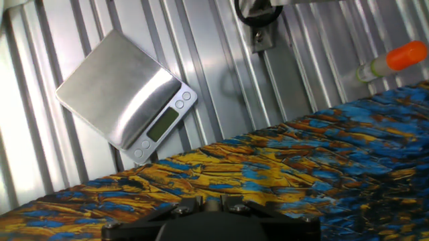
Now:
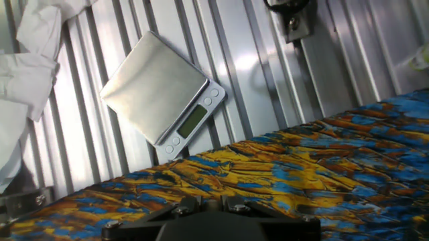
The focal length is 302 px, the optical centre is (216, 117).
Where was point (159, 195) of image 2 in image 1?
[125, 203]
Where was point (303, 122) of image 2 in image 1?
[269, 125]
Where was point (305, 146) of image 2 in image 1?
[271, 147]
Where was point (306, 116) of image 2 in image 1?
[271, 120]
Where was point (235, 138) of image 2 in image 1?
[206, 141]
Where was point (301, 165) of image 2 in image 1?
[268, 164]
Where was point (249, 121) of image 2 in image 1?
[219, 124]
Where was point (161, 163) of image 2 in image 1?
[126, 168]
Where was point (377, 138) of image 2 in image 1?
[330, 139]
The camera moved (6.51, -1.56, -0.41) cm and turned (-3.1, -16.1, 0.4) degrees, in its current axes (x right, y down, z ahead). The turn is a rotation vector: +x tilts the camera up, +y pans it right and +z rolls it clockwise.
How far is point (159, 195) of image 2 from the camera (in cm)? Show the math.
Match in image 1: (125, 203)
Lens distortion: small
Without the rotation = (125, 203) rotated by (3.1, 16.1, -0.4) degrees = (214, 183)
Disparity in x = 214 - 159 = 55 px
Pixels from centre = 214 - 216 = -2 px
Depth = (focal length * move right - pixels from centre * move ahead) / disparity = (302 * 6.51 - (-2) * (-0.41)) / 55 = (1966.02 - 0.82) / 55 = 1965.2 / 55 = 35.7 cm
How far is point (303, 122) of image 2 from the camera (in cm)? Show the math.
Match in image 1: (269, 125)
Lens distortion: small
Without the rotation = (269, 125) rotated by (3.1, 16.1, -0.4) degrees = (364, 108)
Disparity in x = 364 - 303 = 61 px
Pixels from centre = 364 - 216 = 148 px
Depth = (focal length * move right - pixels from centre * move ahead) / disparity = (302 * 6.51 - 148 * (-0.41)) / 61 = (1966.02 - (-60.68)) / 61 = 2026.7 / 61 = 33.2 cm
